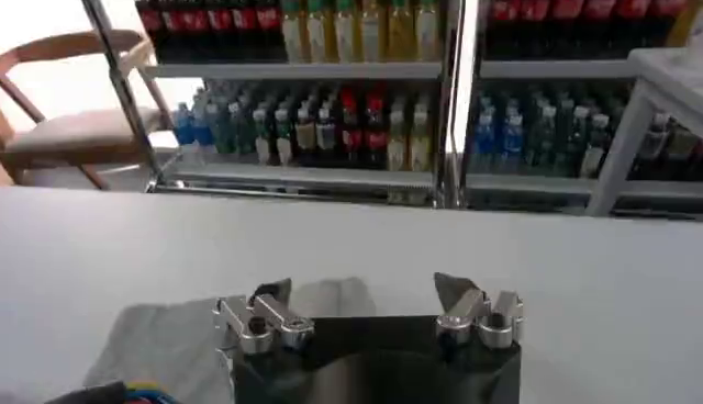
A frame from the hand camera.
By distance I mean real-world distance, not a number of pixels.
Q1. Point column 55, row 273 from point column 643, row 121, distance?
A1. 101.6 centimetres

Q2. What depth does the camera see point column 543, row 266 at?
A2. 27.7 centimetres

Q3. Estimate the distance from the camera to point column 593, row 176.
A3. 104.0 centimetres

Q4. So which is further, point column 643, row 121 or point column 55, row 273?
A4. point column 643, row 121

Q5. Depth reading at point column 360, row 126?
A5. 109.3 centimetres

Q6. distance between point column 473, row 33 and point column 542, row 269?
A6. 69.4 centimetres

